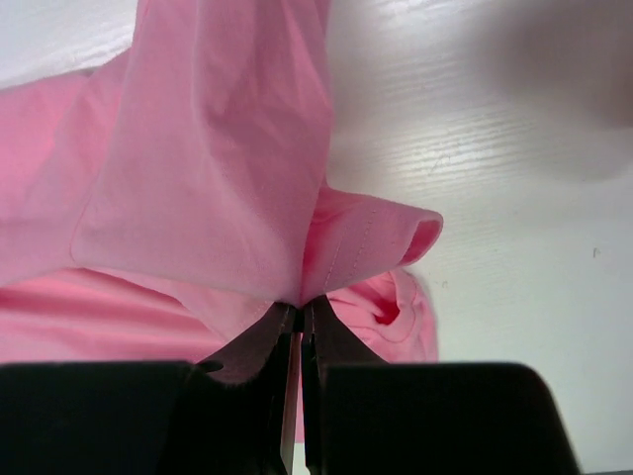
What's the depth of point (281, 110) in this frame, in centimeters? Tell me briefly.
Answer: Along the camera's viewing axis, point (281, 110) is 19.8 centimeters out.
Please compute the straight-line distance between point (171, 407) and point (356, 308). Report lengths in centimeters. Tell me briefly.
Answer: The distance separating point (171, 407) and point (356, 308) is roughly 23.2 centimeters.
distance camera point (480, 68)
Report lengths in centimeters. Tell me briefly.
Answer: Point (480, 68) appears at a camera distance of 19.2 centimeters.
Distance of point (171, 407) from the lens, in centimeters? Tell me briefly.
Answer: Looking through the camera, point (171, 407) is about 3.1 centimeters away.
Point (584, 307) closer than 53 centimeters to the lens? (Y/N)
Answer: Y
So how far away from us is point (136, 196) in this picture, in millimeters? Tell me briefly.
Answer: Relative to the camera, point (136, 196) sits at a depth of 228 millimeters.
